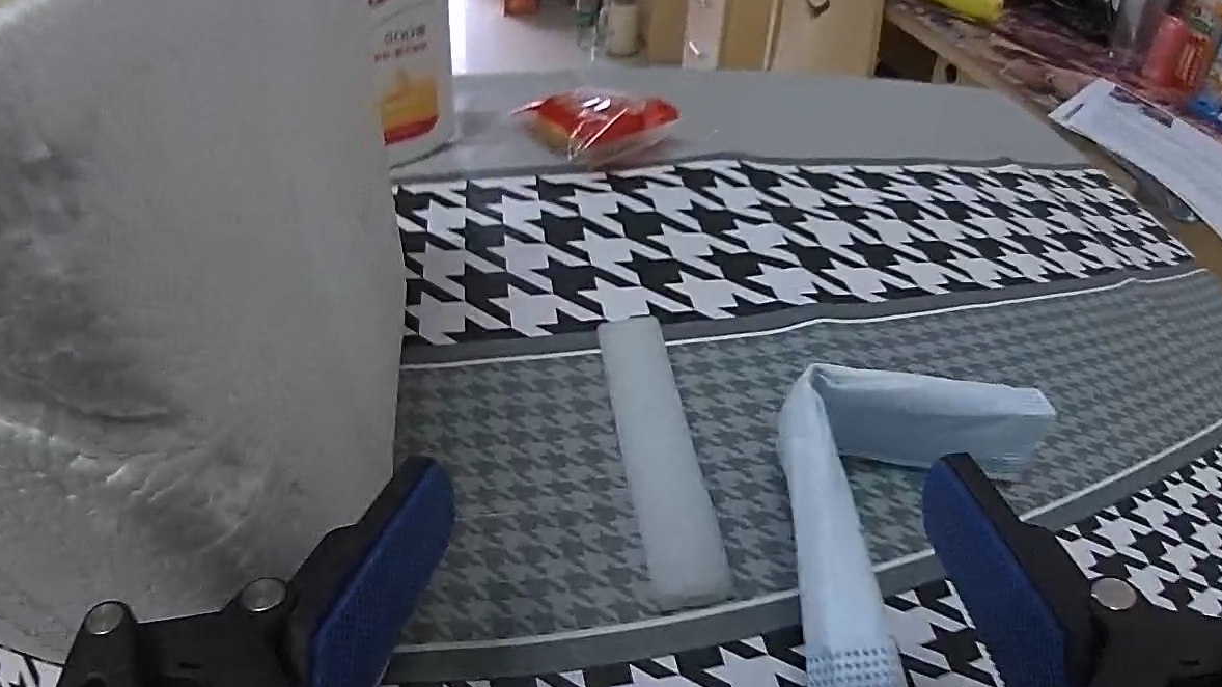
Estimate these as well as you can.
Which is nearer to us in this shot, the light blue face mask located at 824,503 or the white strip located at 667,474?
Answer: It's the light blue face mask.
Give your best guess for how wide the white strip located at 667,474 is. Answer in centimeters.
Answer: That'd be about 2.2 centimeters.
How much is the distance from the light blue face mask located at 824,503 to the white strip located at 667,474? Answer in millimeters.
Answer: 55 millimeters or so.
